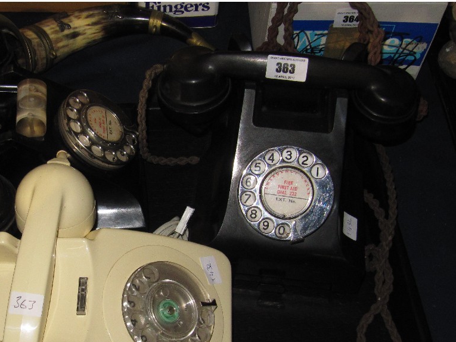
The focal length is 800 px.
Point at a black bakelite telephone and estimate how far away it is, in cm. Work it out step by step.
Location: (284, 155)
Edges: (244, 52), (337, 288)
Size in pixels = √((337 − 244)² + (288 − 52)²) = 254 px
Real size ≈ 20.4 cm
Depth = focal length × real size ÷ size in pixels = 800 × 20.4 ÷ 254 = 64.3 cm
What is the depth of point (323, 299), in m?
0.696
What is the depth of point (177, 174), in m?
0.765
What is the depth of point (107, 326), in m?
0.570
